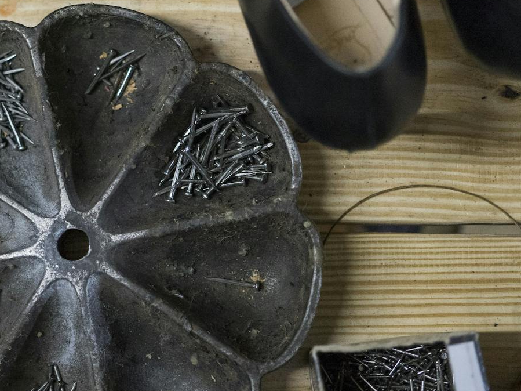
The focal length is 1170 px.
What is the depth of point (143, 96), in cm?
76.3
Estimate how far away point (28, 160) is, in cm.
76.9
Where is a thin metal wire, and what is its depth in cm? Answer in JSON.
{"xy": [495, 207], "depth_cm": 76.7}
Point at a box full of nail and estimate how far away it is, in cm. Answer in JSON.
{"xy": [401, 388], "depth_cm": 72.0}
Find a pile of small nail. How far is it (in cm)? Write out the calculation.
Location: (389, 386)
Edges: (325, 389), (451, 383)
Apparent size = sqrt((451 - 325)^2 + (389 - 383)^2) = 126 px
Actual size ≈ 7.7 cm
Depth = focal length * actual size / apparent size = 1170 * 7.7 / 126 = 71.5 cm
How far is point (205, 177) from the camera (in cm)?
74.2
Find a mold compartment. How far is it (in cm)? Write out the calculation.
Location: (232, 260)
Edges: (109, 257), (316, 293)
Apparent size = sqrt((316 - 109)^2 + (293 - 257)^2) = 210 px
Actual size ≈ 13.3 cm
Depth = focal length * actual size / apparent size = 1170 * 13.3 / 210 = 74.1 cm
